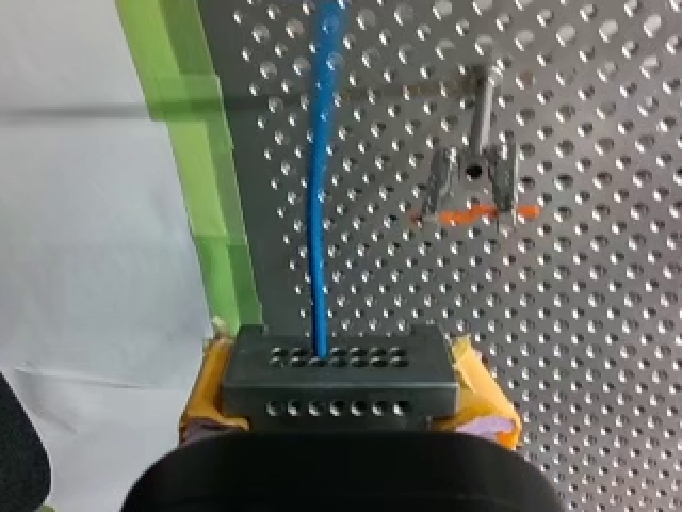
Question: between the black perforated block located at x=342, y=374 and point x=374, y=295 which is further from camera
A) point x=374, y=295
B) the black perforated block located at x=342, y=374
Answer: A) point x=374, y=295

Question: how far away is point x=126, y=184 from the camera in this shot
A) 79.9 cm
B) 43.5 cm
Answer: B) 43.5 cm

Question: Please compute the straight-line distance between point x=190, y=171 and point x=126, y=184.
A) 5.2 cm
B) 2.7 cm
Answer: A) 5.2 cm

